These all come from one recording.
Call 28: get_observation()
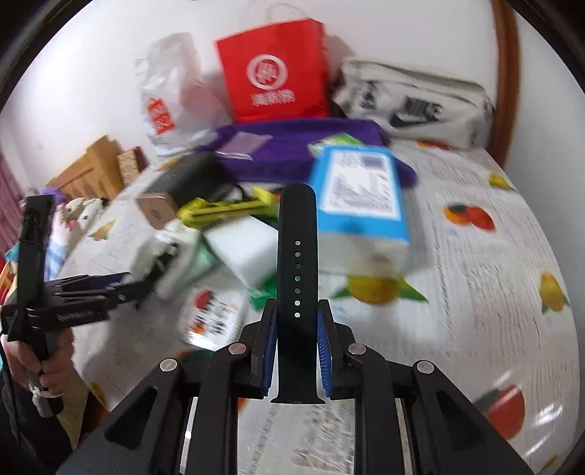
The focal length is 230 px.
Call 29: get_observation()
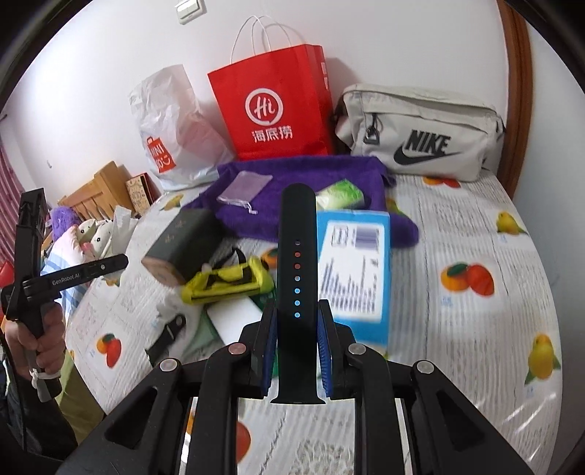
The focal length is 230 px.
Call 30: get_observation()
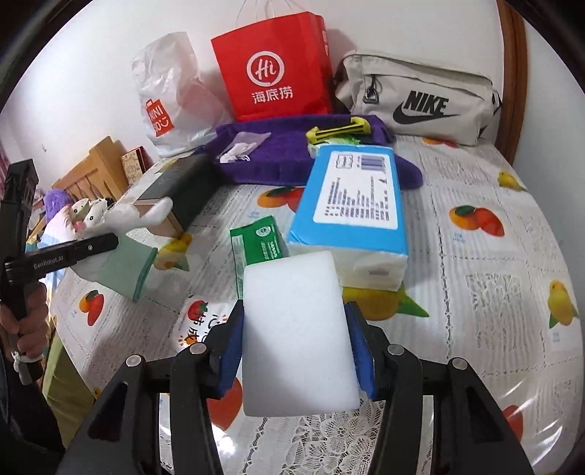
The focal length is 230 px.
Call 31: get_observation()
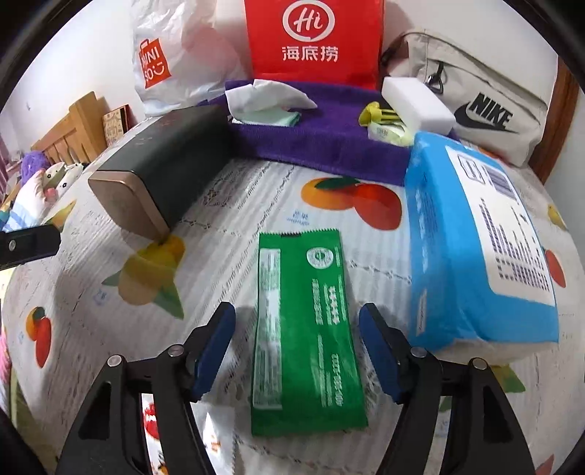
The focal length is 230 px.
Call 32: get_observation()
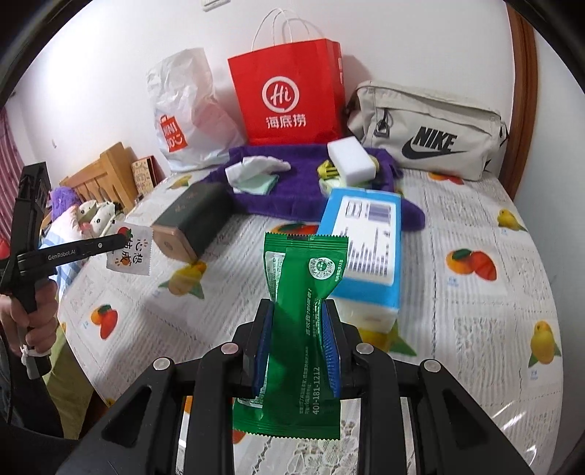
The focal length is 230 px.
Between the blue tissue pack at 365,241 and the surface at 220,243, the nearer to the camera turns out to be the blue tissue pack at 365,241.
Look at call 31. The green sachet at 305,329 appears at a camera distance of 4.5 inches.
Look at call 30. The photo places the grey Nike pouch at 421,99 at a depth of 12.1 inches.
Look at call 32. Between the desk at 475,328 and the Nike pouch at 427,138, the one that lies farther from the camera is the Nike pouch.
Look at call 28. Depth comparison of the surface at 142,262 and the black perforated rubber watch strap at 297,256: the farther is the surface at 142,262.
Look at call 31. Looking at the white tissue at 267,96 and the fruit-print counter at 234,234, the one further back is the white tissue.
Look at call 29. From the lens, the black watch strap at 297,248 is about 4.6 inches away.
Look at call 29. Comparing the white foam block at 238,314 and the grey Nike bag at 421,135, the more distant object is the grey Nike bag.
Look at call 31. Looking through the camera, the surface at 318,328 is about 4.5 inches away.
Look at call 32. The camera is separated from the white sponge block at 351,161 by 12.2 inches.
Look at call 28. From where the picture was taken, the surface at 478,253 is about 7.6 inches away.
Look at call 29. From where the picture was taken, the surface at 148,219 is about 19.5 inches away.
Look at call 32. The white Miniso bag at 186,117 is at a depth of 15.9 inches.
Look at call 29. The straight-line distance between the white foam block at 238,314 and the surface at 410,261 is 8.6 inches.
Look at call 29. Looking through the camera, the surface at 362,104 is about 14.0 inches away.
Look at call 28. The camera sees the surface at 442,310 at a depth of 6.4 inches.
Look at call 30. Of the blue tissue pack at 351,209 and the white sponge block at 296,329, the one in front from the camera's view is the white sponge block.
